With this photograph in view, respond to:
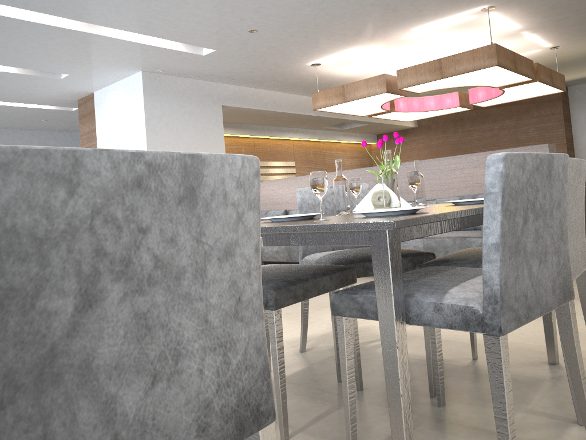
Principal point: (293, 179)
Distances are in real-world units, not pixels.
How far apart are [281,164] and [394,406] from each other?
8.77 meters

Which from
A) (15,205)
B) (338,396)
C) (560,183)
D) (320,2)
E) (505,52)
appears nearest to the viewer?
(15,205)

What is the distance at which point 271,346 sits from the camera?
150cm

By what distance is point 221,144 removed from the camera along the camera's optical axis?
7156 millimetres

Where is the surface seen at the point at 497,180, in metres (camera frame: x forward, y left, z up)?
(1.06, -0.43, 0.00)

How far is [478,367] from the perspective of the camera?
6.42 ft

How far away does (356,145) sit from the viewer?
11809mm

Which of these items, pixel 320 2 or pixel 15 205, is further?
pixel 320 2

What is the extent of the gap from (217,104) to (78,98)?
7.03 ft

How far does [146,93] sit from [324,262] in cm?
496

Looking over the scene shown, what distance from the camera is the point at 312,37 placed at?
5584mm

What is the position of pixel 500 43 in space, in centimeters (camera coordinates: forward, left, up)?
(644, -264, 173)

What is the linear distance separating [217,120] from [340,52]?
6.61 ft

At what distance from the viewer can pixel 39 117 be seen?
28.0 feet

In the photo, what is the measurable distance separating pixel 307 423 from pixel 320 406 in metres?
0.13

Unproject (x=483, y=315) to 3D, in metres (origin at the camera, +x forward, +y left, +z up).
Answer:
(1.07, -0.40, -0.29)

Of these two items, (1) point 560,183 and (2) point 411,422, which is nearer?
(2) point 411,422

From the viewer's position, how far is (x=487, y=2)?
16.3ft

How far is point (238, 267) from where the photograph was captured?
673 millimetres

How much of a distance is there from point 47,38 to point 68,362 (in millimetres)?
5222

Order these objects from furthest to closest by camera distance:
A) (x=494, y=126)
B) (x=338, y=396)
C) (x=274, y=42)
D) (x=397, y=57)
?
(x=494, y=126), (x=397, y=57), (x=274, y=42), (x=338, y=396)

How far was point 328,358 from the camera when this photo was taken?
87.6 inches

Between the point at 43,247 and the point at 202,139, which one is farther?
the point at 202,139
